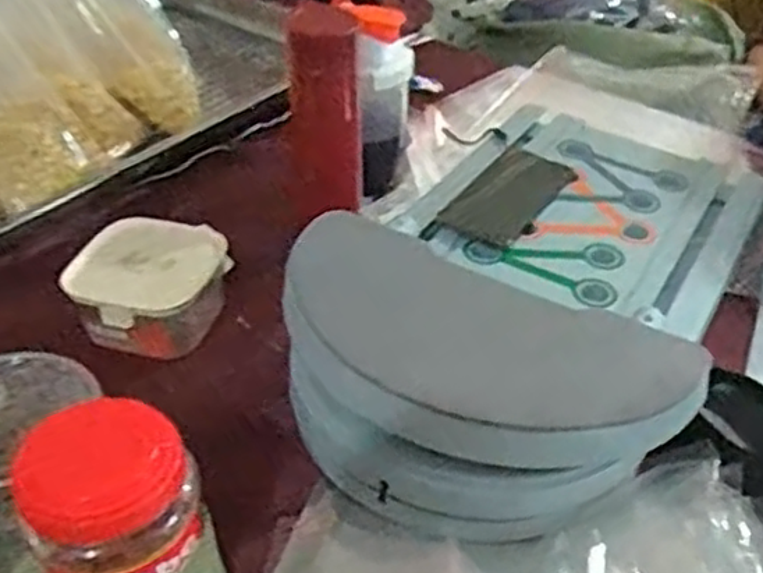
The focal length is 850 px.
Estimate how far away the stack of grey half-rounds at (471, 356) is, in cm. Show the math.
Edge pixels: (285, 265), (691, 421)
Physical size ~ 31.8 cm
Size in pixels = sqrt((691 - 285)**2 + (421 - 265)**2) = 435 px
Depth = focal length * physical size / size in pixels = 850 * 31.8 / 435 = 62.1 cm
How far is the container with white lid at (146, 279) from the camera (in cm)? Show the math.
Edge pixels: (58, 285), (224, 285)
Physical size ~ 14.1 cm
Size in pixels = 224 - 58 = 166 px
Depth = focal length * physical size / size in pixels = 850 * 14.1 / 166 = 72.2 cm
